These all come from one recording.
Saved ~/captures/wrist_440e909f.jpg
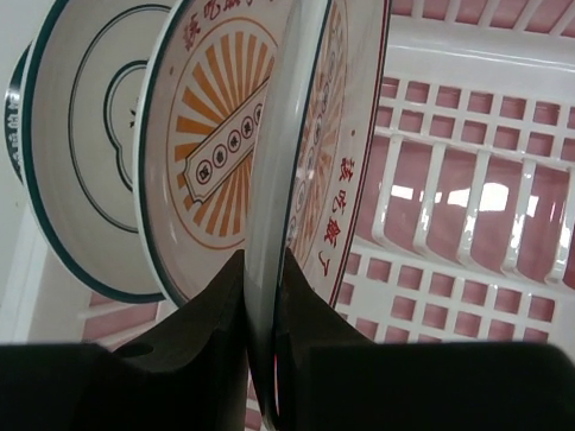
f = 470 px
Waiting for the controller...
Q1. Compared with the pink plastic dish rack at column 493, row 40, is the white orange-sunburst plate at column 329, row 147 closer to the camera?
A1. Yes.

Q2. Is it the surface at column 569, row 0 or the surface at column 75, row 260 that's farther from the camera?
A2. The surface at column 569, row 0.

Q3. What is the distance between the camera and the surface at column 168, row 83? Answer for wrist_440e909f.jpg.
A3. Approx. 170 millimetres.

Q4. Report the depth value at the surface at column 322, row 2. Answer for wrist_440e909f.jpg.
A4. Approx. 98 millimetres.

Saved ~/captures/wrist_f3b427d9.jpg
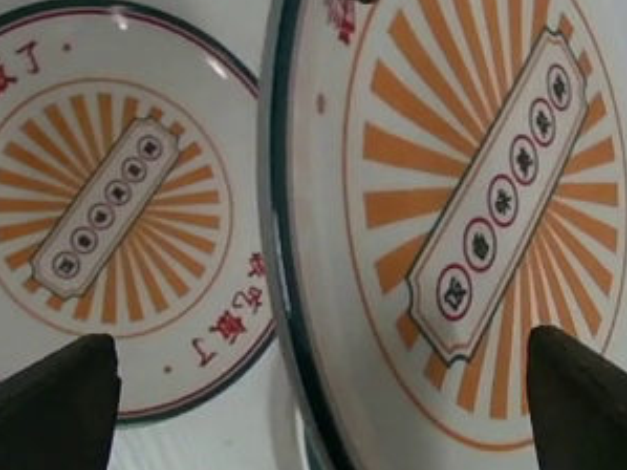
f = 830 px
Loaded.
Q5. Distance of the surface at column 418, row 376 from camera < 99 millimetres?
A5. No.

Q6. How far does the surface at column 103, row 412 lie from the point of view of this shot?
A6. Approx. 141 millimetres.

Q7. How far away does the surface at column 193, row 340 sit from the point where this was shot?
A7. Approx. 370 millimetres.

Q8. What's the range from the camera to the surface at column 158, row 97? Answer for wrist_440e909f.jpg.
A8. Approx. 163 millimetres.

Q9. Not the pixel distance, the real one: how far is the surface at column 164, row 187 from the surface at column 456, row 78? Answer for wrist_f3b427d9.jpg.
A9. Approx. 238 millimetres.

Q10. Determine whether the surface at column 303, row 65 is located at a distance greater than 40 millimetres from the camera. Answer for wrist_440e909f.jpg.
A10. Yes.

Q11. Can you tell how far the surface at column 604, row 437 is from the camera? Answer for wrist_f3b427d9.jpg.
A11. Approx. 100 millimetres.

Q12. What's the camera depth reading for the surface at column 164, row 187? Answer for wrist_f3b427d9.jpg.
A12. Approx. 371 millimetres.

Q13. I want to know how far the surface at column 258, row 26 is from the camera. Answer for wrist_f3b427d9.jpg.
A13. Approx. 406 millimetres.

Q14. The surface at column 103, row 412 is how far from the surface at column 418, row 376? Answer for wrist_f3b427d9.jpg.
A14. Approx. 53 millimetres.

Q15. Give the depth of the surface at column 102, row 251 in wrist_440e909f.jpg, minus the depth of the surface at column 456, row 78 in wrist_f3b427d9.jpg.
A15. 64 millimetres.

